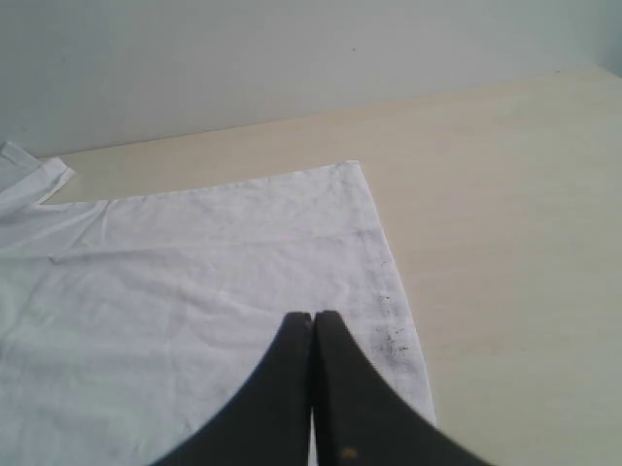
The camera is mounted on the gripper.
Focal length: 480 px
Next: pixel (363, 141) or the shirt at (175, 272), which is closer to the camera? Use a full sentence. Between the shirt at (175, 272) and pixel (363, 141), the nearer to the camera turns out to be the shirt at (175, 272).
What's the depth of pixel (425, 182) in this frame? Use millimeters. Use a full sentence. From the viewpoint of this photo, pixel (425, 182) is 490 millimeters away.
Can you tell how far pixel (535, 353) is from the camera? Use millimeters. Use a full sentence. Pixel (535, 353) appears at a camera distance of 309 millimeters.
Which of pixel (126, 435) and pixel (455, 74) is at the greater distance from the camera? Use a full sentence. Between pixel (126, 435) and pixel (455, 74), the more distant from the lens is pixel (455, 74).
